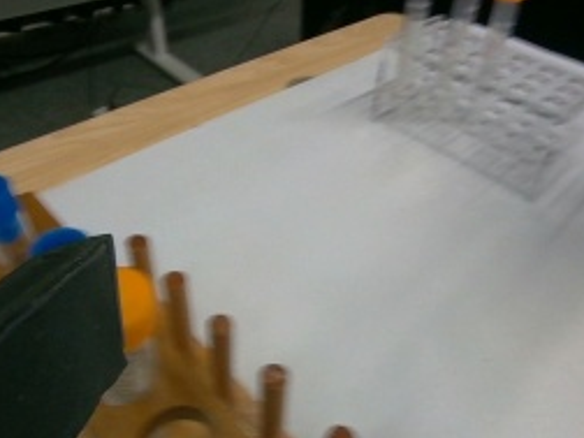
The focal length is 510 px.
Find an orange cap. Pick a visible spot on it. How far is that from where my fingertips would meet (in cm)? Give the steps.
Where the fingertips would meet: at (360, 270), depth ≈ 11.4 cm
Orange cap: at (137, 304), depth ≈ 12.8 cm
Forward = object depth − fingertip depth = 12.8 − 11.4 = 1.4 cm
Right of the fingertips ≈ -5.5 cm
Down from the fingertips ≈ 1.0 cm
Distance = √(forward² + right² + down²) = √(1.4² + (-5.5)² + 1.0²) = 5.8 cm
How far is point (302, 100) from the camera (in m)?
0.459
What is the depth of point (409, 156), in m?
0.405
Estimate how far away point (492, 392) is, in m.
0.257
